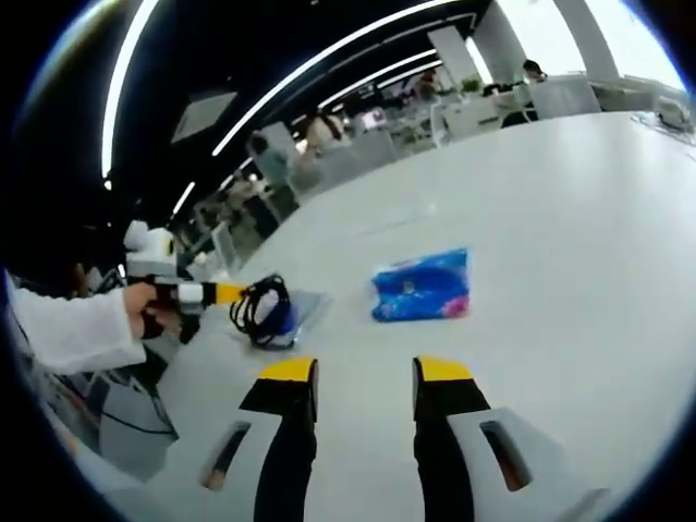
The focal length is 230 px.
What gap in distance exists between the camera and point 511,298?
0.202m

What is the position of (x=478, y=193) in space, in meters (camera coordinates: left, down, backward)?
(-0.264, -0.137, -0.399)

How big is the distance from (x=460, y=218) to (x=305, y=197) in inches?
99.24

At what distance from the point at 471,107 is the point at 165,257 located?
3.283 m

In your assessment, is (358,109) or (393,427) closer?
(393,427)

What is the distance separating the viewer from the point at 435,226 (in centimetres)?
39.1

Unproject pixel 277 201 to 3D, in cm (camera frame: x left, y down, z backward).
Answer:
(128.9, -107.6, -394.2)

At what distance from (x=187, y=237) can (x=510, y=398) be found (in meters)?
5.586

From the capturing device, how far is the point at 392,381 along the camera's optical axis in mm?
208

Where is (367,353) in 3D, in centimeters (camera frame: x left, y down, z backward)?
(-2.2, 10.9, -25.5)

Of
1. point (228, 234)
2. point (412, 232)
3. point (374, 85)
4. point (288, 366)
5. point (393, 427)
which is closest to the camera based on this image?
point (288, 366)

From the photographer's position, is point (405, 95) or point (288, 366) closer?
point (288, 366)

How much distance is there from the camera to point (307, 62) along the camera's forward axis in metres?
2.930

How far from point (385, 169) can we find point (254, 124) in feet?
15.083

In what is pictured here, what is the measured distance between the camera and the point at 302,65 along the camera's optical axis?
2.965 metres

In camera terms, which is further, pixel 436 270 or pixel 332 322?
pixel 332 322

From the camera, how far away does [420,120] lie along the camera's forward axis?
2.762 meters

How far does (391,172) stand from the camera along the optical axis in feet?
2.740

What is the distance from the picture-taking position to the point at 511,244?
25.6 centimetres

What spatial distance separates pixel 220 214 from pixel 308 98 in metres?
3.202

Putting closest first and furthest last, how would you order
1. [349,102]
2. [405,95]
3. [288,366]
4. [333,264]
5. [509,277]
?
1. [288,366]
2. [509,277]
3. [333,264]
4. [349,102]
5. [405,95]

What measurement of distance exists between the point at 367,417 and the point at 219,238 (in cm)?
159.1

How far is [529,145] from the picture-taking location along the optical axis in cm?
44.1
